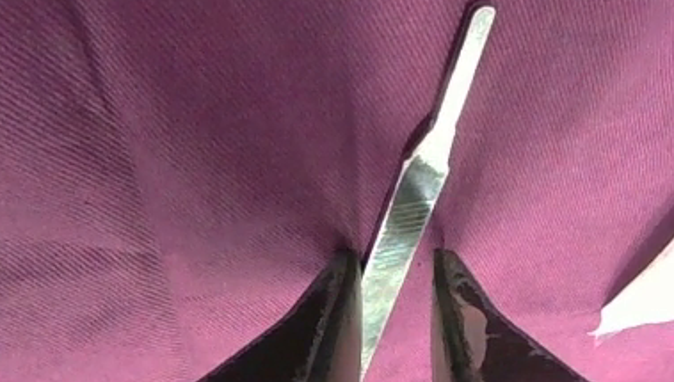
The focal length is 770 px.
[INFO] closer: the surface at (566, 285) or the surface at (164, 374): The surface at (164, 374).
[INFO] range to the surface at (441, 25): 10 cm.
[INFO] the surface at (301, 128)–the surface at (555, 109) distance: 4 cm.
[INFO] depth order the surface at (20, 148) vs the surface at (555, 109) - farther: The surface at (555, 109).
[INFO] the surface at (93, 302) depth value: 13 cm.
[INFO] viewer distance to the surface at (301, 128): 11 cm.
